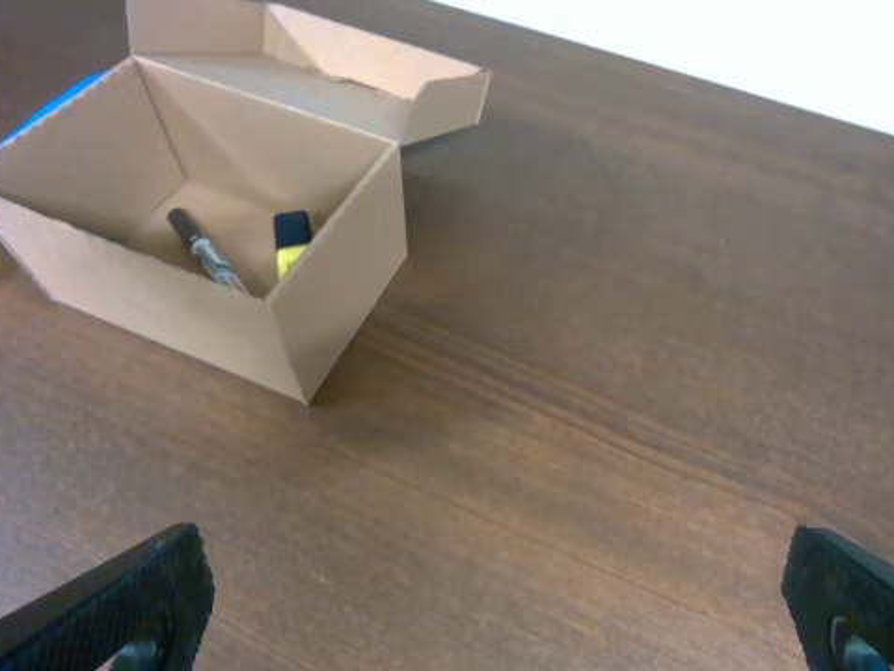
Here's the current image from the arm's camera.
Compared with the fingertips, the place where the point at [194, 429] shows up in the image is higher.
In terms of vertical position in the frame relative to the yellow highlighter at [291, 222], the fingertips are further down.
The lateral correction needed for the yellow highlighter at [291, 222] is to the left.
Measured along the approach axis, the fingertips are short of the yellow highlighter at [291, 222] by 14 in.
